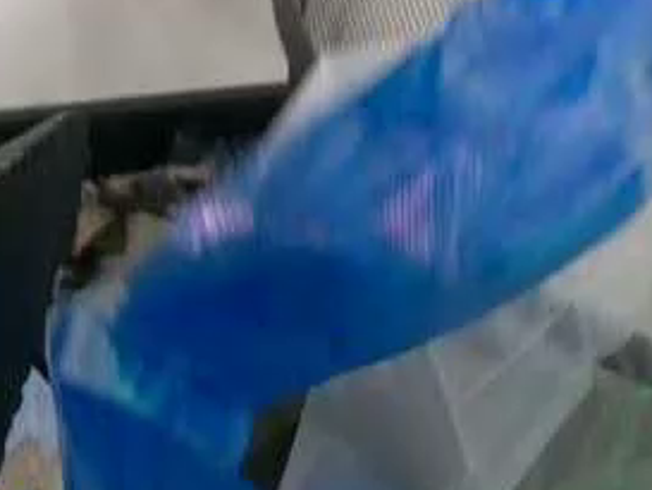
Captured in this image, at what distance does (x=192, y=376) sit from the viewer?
5.07 inches

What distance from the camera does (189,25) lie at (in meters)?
0.552

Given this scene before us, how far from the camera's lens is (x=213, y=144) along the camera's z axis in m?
0.609

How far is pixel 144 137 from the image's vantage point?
1.881 feet

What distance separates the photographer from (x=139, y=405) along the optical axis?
0.124m

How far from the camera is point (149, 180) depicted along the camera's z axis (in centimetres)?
58.1

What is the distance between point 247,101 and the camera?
2.005ft
